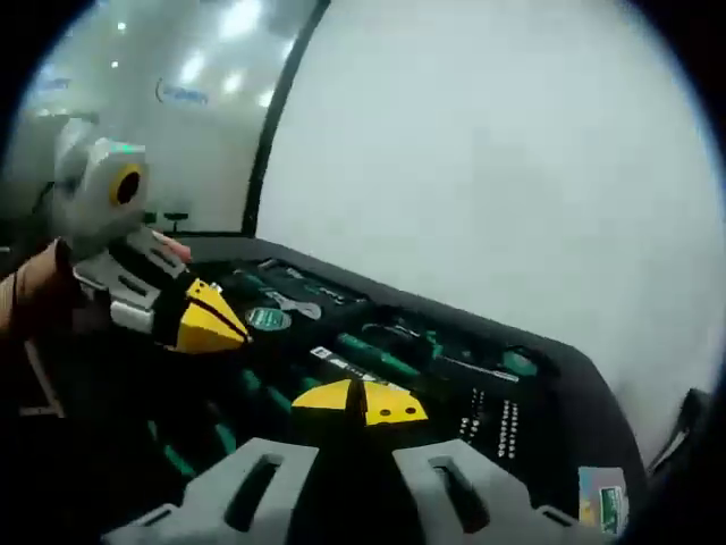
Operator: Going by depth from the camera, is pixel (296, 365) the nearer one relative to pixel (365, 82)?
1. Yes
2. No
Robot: 1
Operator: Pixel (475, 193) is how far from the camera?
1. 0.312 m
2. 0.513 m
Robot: 2
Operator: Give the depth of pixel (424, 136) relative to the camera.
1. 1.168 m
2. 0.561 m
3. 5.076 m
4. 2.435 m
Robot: 2
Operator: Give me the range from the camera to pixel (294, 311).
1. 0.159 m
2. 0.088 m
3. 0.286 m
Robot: 3
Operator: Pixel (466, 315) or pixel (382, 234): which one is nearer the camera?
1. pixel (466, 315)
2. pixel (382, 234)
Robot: 1
